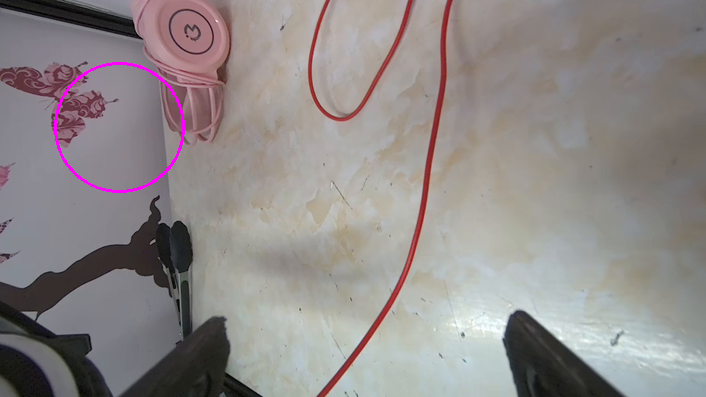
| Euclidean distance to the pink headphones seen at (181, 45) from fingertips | 0.410 m |
